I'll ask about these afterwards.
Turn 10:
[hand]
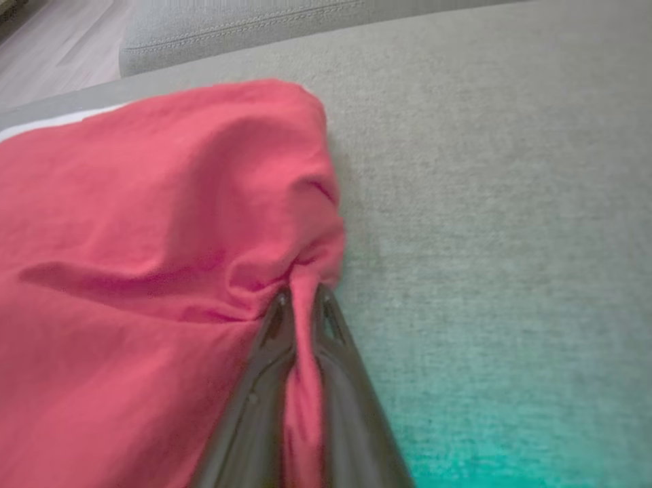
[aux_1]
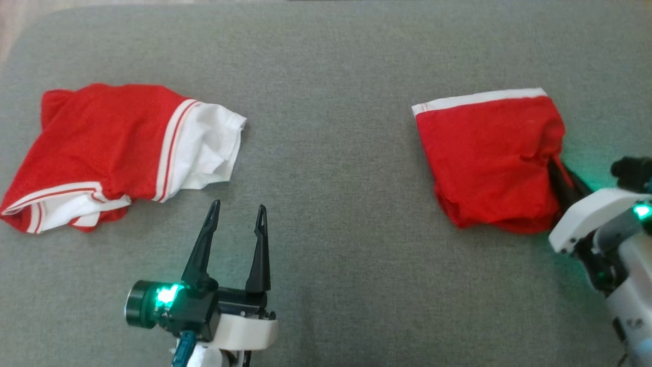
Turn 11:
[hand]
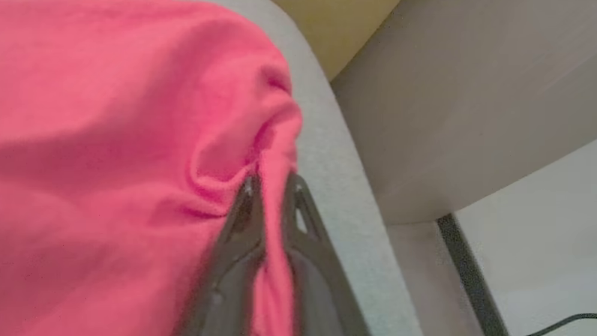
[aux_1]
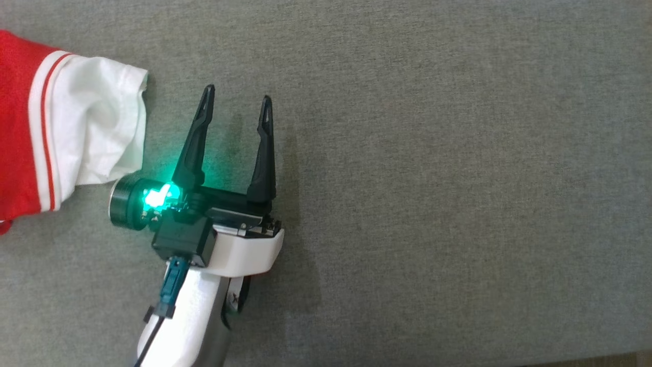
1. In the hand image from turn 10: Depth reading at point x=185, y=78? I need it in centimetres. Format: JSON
{"estimate_cm": 22.5}
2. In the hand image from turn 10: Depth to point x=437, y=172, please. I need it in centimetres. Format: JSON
{"estimate_cm": 13.0}
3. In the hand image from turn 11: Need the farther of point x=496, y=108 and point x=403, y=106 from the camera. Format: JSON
{"estimate": "point x=403, y=106"}
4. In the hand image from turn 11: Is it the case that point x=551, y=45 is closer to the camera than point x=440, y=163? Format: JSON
{"estimate": true}
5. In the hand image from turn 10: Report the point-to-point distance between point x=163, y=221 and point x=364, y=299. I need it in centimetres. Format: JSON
{"estimate_cm": 6.2}
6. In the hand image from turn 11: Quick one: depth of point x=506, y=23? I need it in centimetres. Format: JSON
{"estimate_cm": 37.8}
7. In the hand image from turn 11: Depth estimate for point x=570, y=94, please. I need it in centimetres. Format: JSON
{"estimate_cm": 37.7}
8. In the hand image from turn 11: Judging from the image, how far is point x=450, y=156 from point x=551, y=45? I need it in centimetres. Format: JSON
{"estimate_cm": 15.3}
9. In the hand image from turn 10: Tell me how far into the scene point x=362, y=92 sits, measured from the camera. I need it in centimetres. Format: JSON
{"estimate_cm": 17.2}
